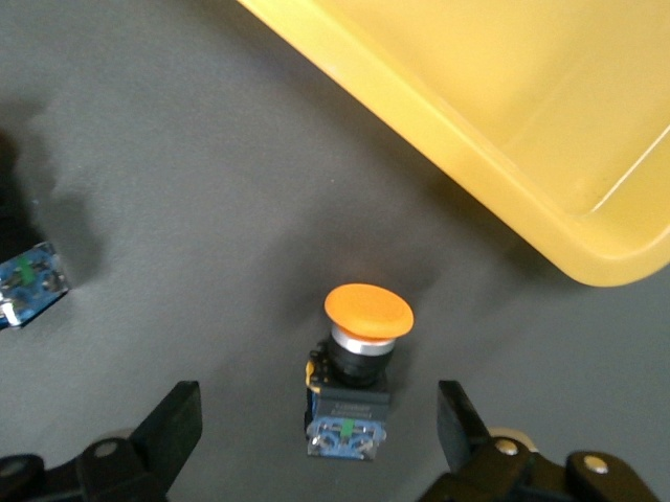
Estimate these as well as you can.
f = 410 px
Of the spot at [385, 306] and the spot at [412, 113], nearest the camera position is the spot at [412, 113].
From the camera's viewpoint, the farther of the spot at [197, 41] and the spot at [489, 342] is the spot at [489, 342].
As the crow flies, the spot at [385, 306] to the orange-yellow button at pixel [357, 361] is 2.5 cm.
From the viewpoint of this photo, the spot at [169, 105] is 15.9 cm away.
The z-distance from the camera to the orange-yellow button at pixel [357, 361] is 16.5 cm.
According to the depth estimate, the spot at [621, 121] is 17.9 cm from the camera.
